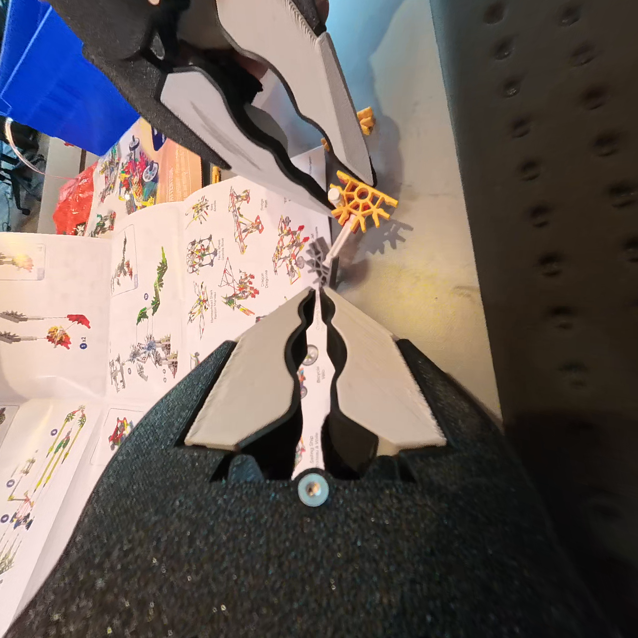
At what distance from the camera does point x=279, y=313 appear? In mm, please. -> Somewhere near 111 mm.
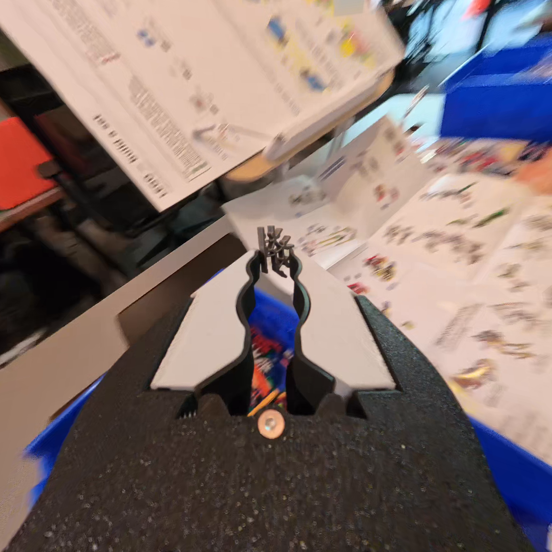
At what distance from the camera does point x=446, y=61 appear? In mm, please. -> Somewhere near 2707 mm.
